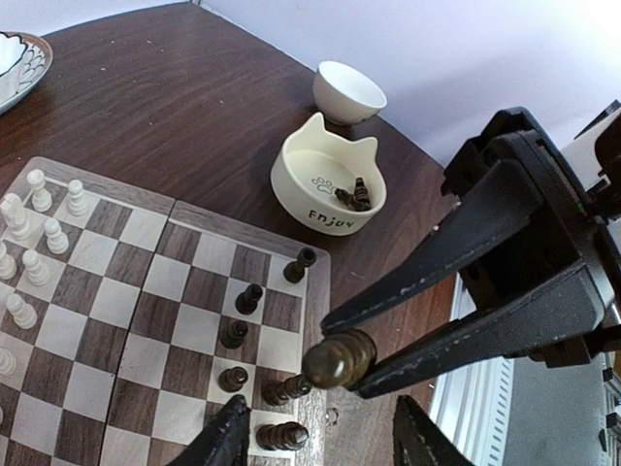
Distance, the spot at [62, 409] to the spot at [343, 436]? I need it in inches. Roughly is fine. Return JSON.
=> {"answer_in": 8}
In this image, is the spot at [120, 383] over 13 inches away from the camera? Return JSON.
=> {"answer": false}
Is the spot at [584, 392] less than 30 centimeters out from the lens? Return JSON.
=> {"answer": false}
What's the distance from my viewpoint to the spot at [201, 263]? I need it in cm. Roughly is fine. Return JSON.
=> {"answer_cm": 23}
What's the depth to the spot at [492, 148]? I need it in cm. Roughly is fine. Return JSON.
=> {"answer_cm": 10}
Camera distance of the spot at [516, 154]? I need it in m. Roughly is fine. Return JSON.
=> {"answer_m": 0.09}
